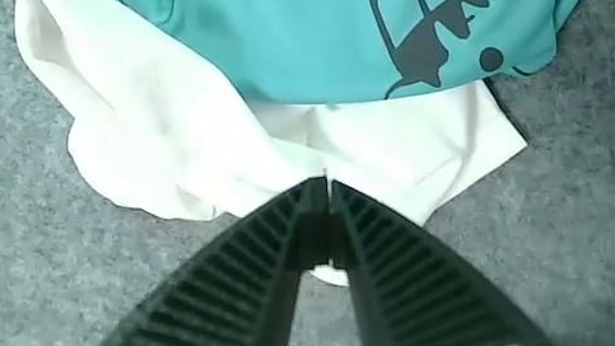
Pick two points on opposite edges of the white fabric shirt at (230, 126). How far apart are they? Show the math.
Actual span ≈ 17.5 cm
Edges: (39, 79), (467, 186)
Span in the image = √((467 - 39)² + (186 - 79)²) = 441 px
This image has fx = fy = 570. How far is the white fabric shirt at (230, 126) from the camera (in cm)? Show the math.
Depth = focal length × actual span / span in the image = 570 × 17.5 / 441 = 22.6 cm
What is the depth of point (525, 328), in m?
0.085
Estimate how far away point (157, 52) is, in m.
0.211
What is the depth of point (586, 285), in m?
0.247
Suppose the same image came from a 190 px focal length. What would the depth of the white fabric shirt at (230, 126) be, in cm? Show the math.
Depth = focal length × actual span / span in the image = 190 × 17.5 / 441 = 7.5 cm
